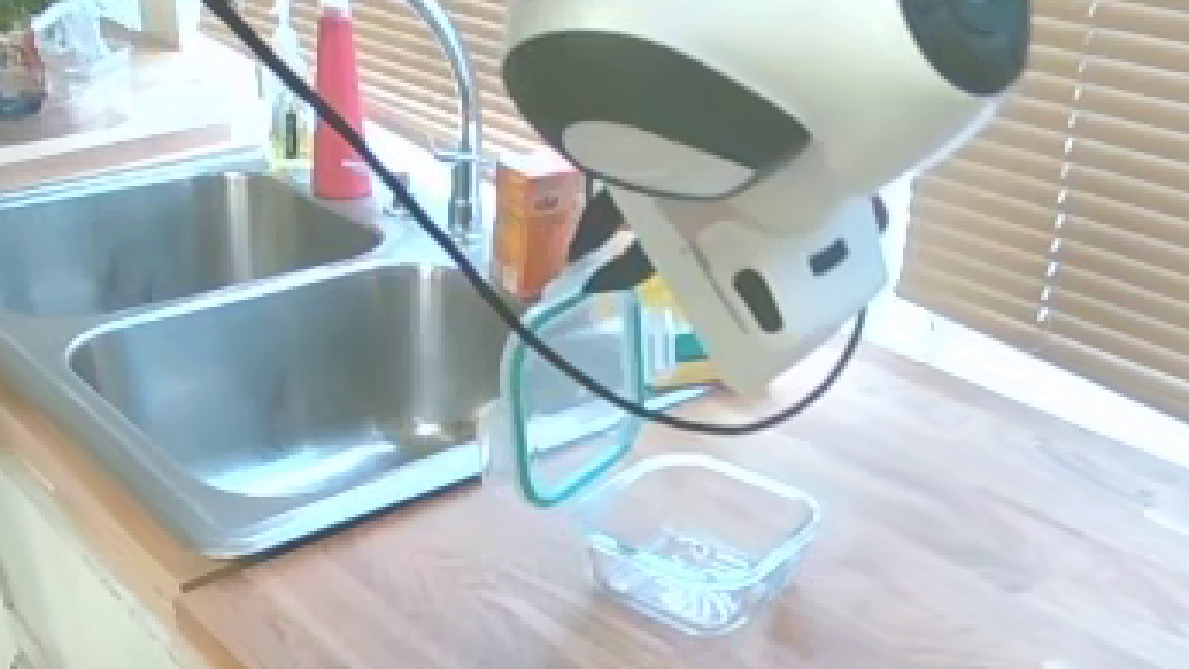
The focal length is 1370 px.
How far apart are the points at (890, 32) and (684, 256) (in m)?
0.217
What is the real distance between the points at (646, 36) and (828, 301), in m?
0.188
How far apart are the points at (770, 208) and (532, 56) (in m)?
0.136
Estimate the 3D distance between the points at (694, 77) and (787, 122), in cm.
4.1
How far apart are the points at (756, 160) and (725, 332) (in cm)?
17.9
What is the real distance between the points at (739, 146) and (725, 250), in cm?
11.2
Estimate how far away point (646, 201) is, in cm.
64.8
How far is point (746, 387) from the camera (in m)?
0.657
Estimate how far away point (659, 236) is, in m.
0.654
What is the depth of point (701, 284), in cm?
64.7
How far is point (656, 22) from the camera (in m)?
0.441
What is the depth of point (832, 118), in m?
0.475
